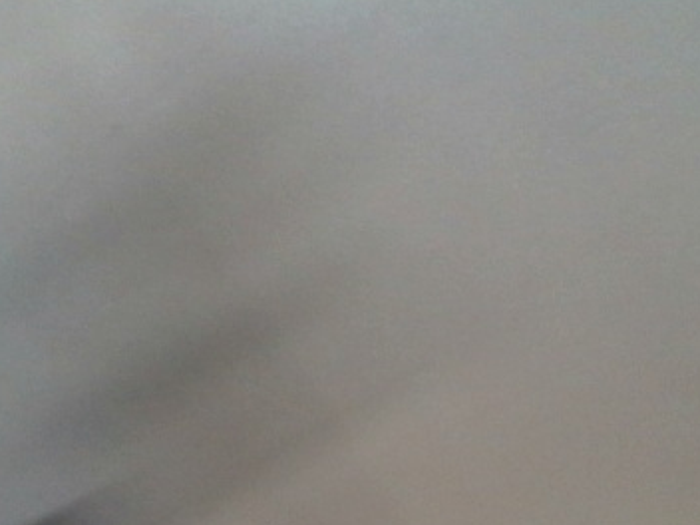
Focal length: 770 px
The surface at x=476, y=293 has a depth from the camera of 51.1 centimetres.
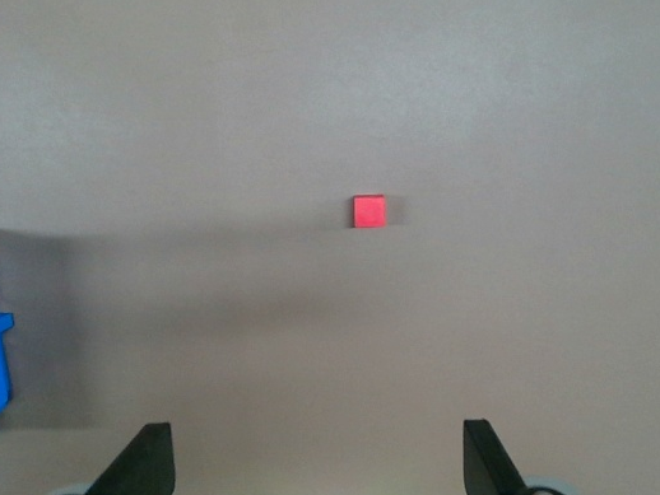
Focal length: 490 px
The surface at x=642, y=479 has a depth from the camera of 66.3 centimetres.
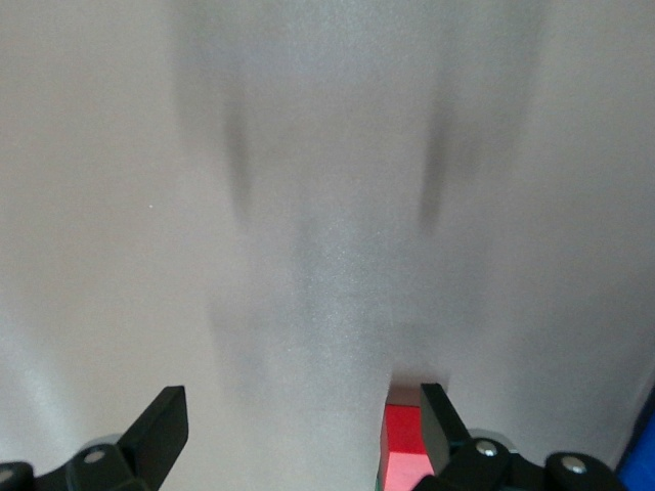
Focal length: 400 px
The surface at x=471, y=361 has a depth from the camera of 23.3 centimetres.
